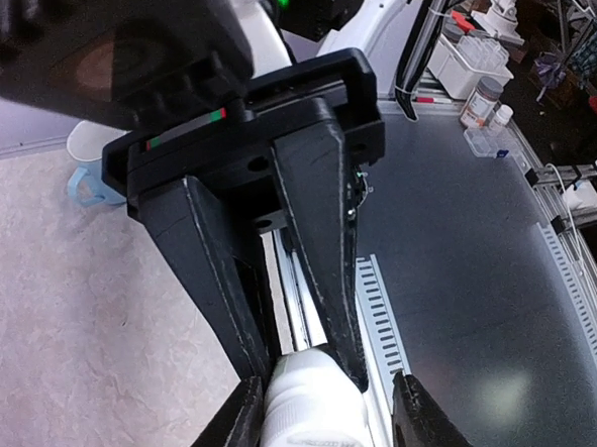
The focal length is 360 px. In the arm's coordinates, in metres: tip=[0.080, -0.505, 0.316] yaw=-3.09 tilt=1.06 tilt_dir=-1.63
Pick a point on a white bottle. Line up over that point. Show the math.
White bottle: pixel (315, 409)
Spot straight below the gripper: (328, 392)
Error right in the image ≈ -0.007 m
Error up in the image ≈ -0.007 m
Image right, in the arm's axes = (cos(yaw), sin(yaw)) = (cos(-3.09), sin(-3.09)) = (-0.999, -0.052)
Image up, in the arm's axes = (-sin(yaw), cos(yaw)) = (0.052, -0.999)
Move = error right · image right + error up · image up = -0.007 · (-0.999, -0.052) + (-0.007) · (0.052, -0.999) = (0.007, 0.007) m
New position = tip + move = (0.080, -0.505) + (0.007, 0.007) = (0.087, -0.498) m
Distance to move = √(0.007² + 0.007²) = 0.010 m
Lined up already (within 0.02 m)? 0.010 < 0.02, so yes
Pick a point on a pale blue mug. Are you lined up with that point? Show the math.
Pale blue mug: pixel (88, 138)
Spot straight below the gripper: (328, 392)
Error right in the image ≈ -0.266 m
Error up in the image ≈ 0.288 m
Image right, in the arm's axes = (cos(yaw), sin(yaw)) = (cos(-3.09), sin(-3.09)) = (-0.999, -0.052)
Image up, in the arm's axes = (-sin(yaw), cos(yaw)) = (0.052, -0.999)
Move = error right · image right + error up · image up = -0.266 · (-0.999, -0.052) + 0.288 · (0.052, -0.999) = (0.281, -0.274) m
New position = tip + move = (0.080, -0.505) + (0.281, -0.274) = (0.361, -0.779) m
Distance to move = √(0.281² + (-0.274)²) = 0.392 m
Lined up (within 0.02 m)? 0.392 ≥ 0.02, so no
